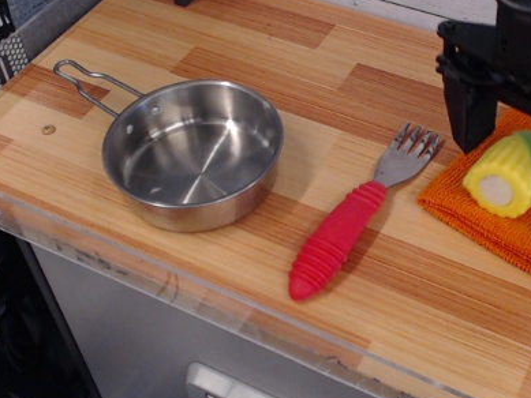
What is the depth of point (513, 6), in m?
0.344
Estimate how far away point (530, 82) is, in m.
0.375
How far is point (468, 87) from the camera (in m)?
0.405
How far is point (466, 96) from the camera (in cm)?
40.8
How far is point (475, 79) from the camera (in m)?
0.406
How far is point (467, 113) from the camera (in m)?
0.416
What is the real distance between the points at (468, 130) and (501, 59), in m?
0.056
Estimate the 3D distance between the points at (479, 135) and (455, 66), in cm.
4.8
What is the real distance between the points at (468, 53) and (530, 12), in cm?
7.0
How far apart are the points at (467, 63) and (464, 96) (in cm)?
1.6
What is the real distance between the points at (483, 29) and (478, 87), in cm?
2.9
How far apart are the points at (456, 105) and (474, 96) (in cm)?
1.0
